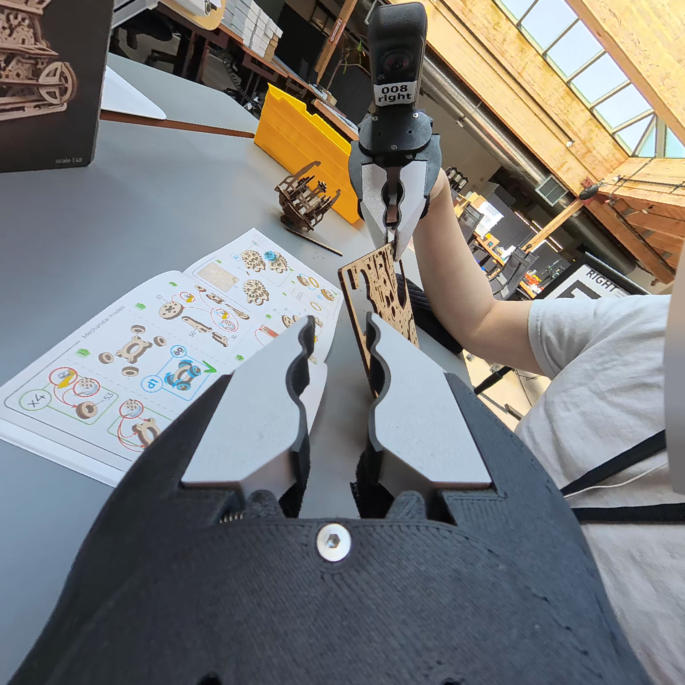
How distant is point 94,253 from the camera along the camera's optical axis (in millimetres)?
198

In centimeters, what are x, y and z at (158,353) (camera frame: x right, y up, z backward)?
(-10.7, -0.6, -16.7)

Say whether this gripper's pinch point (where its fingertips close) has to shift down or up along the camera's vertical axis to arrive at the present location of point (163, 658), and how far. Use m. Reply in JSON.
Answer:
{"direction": "down", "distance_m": 0.057}

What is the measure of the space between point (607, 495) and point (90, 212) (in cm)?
51.8

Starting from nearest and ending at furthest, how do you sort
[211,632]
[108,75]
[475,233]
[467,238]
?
[211,632]
[108,75]
[467,238]
[475,233]

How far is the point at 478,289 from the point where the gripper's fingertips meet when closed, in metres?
0.37

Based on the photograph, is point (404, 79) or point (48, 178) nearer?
point (48, 178)

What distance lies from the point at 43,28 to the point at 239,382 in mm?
253

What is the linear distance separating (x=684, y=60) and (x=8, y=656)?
550.8cm

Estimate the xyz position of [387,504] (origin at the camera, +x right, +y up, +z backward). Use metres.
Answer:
(0.031, -0.110, -0.195)

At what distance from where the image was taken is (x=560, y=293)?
90.0 centimetres

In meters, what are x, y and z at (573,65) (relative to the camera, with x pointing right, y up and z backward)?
(3.969, 4.767, -4.946)

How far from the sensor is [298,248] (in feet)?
1.32

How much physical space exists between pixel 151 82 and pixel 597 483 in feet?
2.71

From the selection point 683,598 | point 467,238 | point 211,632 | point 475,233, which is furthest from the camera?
point 475,233

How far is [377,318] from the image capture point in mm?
126

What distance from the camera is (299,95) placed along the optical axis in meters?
4.15

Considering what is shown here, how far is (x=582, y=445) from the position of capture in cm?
31.7

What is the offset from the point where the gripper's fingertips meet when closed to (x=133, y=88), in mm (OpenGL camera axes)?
(-294, 344, -253)

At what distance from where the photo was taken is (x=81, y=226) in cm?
20.6

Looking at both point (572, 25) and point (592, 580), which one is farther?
point (572, 25)

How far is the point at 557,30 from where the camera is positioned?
4.60 meters

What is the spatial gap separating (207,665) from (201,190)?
40.7 centimetres

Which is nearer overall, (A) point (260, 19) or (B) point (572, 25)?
(A) point (260, 19)

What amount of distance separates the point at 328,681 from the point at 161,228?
1.006 ft

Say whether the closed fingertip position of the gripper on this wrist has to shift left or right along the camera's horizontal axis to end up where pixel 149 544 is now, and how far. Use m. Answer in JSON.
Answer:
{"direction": "left", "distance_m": 0.035}

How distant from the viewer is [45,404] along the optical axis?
129 millimetres
